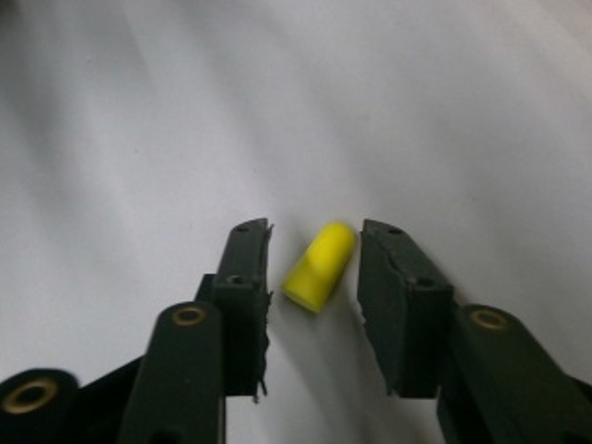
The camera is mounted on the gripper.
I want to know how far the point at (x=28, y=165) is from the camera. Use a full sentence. The point at (x=28, y=165) appears at a camera distance of 14.0 cm.
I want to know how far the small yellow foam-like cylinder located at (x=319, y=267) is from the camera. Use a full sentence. The small yellow foam-like cylinder located at (x=319, y=267) appears at a camera distance of 10.5 cm.
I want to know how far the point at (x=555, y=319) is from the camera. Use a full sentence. The point at (x=555, y=319) appears at a camera distance of 10.6 cm.
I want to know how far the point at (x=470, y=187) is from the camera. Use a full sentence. The point at (x=470, y=187) appears at a camera distance of 12.0 cm.
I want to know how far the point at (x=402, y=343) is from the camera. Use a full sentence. The point at (x=402, y=343) appears at a camera distance of 7.1 cm.
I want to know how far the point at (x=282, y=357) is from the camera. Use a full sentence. The point at (x=282, y=357) appears at a camera distance of 10.9 cm.
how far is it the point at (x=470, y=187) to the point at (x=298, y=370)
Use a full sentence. The direct distance between the point at (x=470, y=187) and the point at (x=298, y=370) works out to 7.2 cm.
